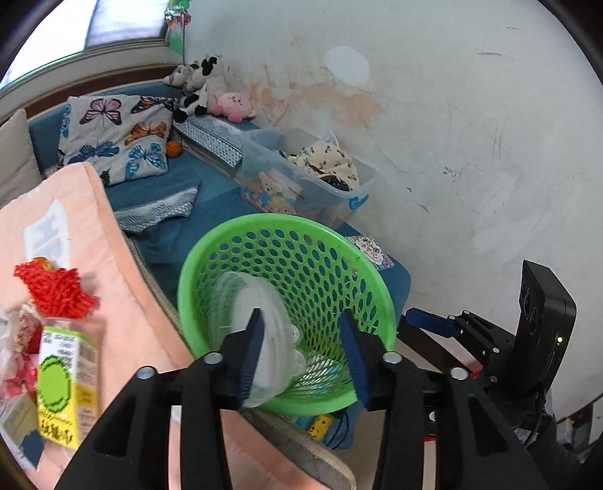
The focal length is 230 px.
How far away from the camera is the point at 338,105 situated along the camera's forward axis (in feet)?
2.383

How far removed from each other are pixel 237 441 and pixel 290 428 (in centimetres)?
5.1

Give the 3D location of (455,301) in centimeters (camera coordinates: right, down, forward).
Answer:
(64.6, 18.9, 80.2)

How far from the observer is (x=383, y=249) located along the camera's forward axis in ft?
2.996

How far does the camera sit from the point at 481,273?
0.690 metres

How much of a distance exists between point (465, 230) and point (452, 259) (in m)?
0.126

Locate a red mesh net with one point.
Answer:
[53,290]

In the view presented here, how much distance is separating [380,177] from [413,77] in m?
0.399

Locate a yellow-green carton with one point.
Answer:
[60, 381]

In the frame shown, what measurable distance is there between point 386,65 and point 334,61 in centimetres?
20.1

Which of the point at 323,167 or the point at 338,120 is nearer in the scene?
the point at 323,167

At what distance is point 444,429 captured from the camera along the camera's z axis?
4.8 cm

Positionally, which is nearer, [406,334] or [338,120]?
[338,120]

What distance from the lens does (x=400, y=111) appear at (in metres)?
0.617

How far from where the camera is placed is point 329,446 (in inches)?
15.75

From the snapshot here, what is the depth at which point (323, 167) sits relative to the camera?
684 mm

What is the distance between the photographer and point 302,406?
0.178 m

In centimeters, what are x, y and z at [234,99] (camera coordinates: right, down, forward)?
(-30.5, -71.8, 85.6)

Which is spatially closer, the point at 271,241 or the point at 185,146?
the point at 271,241
